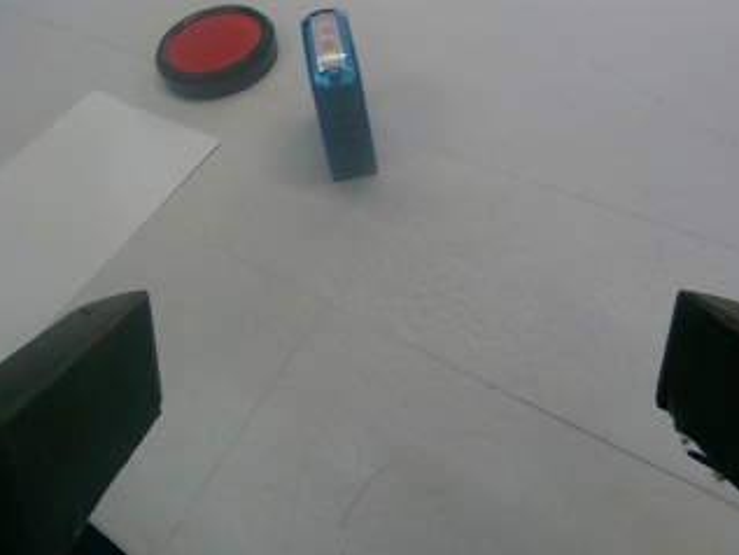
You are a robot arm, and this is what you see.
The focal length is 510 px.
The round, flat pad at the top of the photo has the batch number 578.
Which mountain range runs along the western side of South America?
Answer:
The Andes run along the western side of South America.
what is distance of the white worktop at (588, 267) to the camera
Answer:
19.5 cm
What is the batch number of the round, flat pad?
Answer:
The batch number of the round, flat pad is 578.
please estimate depth for the spot at pixel (567, 136)
Answer:
23.0 cm
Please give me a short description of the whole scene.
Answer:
A pale work surface holds a round pad with a red centre and a dark rim, next to an upright blue plastic block that looks like a stamp. A blank white sheet of paper lies on the left. Two dark gripper fingers reach in from the lower left and the right.
For the log: distance between the white worktop at (588, 267) and the blue rectangular plastic stamp at (339, 96)?
Answer:
11.6 cm
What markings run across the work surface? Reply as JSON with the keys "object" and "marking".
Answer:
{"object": "work surface", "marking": "thin dark lines"}
Measure the straight-line distance from the spot at pixel (737, 152) to the white rectangular paper sheet at (31, 243).
Answer:
32.0 cm
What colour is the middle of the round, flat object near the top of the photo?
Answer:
The middle of the round object is red.
